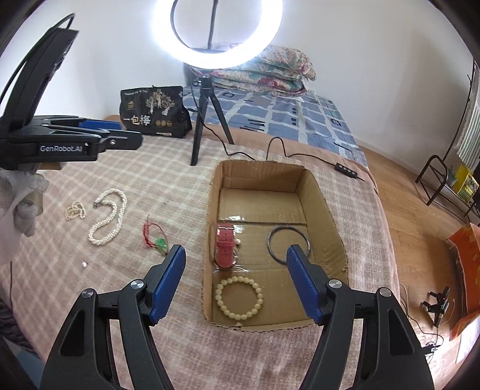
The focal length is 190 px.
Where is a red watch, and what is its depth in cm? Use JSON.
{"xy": [225, 232], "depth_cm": 21.6}
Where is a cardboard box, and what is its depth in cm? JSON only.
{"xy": [257, 196], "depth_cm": 33.5}
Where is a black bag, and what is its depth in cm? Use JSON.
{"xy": [155, 110], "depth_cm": 43.5}
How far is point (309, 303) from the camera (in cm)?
7.2
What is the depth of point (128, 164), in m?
0.38
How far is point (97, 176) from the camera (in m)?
0.35
